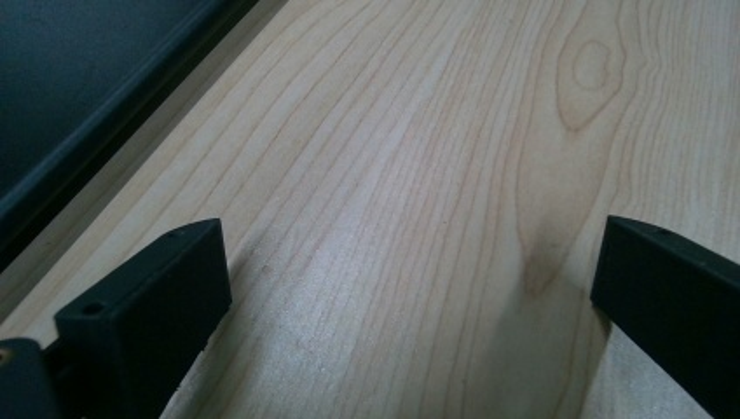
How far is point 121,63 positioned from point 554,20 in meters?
0.181

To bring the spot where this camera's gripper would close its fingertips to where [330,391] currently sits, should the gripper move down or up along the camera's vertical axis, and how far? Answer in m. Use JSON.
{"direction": "down", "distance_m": 0.040}

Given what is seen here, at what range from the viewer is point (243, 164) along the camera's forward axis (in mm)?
130

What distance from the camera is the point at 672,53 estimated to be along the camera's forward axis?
15.3 cm

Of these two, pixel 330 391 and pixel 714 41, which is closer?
pixel 330 391

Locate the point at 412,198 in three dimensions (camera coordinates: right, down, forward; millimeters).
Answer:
(14, -4, 124)

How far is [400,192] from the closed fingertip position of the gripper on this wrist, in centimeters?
1.7

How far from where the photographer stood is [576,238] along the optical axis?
0.118m

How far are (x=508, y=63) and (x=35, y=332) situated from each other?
172 mm

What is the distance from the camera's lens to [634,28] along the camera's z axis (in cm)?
15.9

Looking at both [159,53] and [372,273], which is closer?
[372,273]

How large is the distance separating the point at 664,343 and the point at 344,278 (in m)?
0.076

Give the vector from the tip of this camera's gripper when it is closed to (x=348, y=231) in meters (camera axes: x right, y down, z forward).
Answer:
(-0.016, -0.001, 0.005)

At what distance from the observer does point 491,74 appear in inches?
5.82

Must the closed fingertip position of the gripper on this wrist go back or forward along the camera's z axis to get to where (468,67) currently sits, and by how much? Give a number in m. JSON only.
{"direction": "forward", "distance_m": 0.036}

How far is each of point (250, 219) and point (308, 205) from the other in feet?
0.061

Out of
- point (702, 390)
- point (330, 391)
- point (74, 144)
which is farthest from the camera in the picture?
point (74, 144)

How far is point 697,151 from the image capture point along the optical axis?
5.22 inches

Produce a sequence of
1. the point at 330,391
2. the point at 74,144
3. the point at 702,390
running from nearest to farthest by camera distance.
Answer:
1. the point at 702,390
2. the point at 330,391
3. the point at 74,144

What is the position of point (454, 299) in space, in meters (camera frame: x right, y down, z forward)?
(0.024, 0.026, 0.109)

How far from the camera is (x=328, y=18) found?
162mm

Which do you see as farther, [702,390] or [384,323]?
[384,323]

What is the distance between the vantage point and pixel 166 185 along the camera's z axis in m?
0.126

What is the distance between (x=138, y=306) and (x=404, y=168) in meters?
0.089

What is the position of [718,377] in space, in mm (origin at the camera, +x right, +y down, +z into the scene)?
(58, 28, 63)

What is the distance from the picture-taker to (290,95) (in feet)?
0.470

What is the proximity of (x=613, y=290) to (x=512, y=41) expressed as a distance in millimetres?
113
